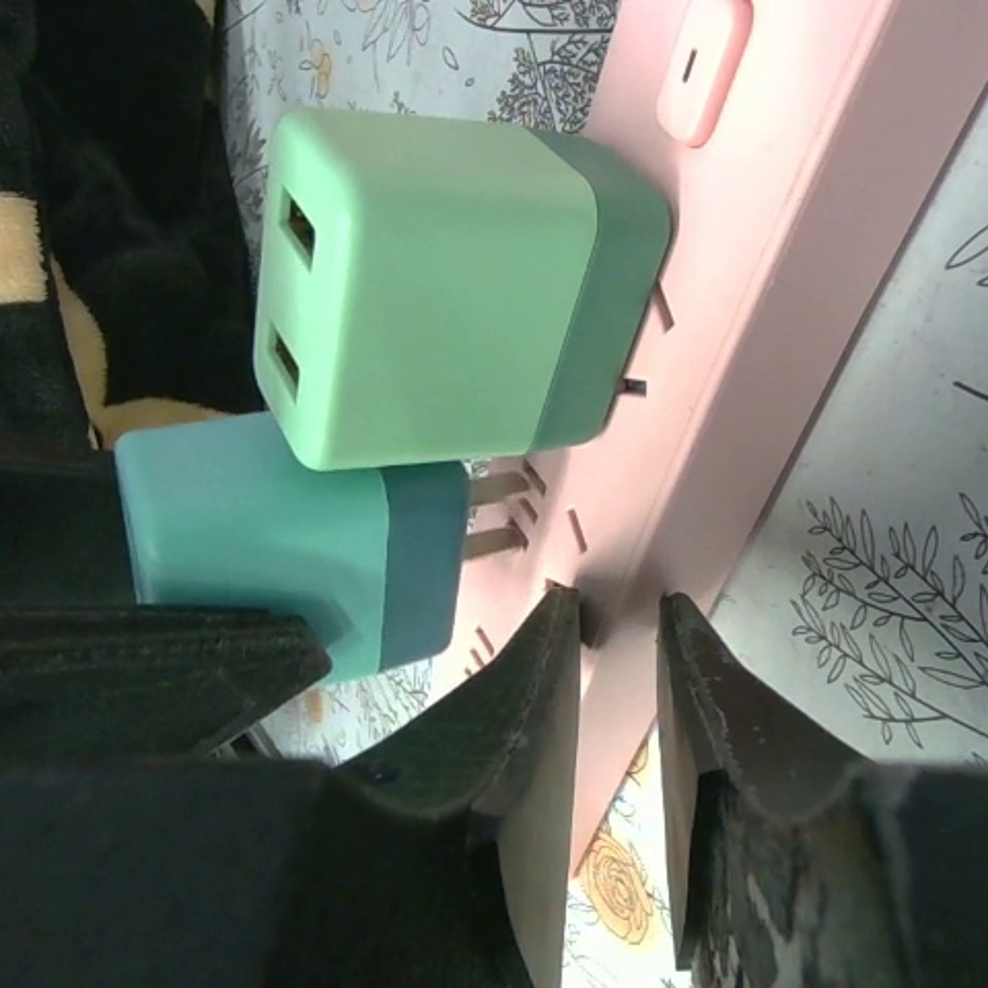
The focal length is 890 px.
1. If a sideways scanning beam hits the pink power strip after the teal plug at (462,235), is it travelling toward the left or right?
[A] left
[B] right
B
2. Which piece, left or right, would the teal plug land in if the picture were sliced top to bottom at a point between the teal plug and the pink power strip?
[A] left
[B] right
A
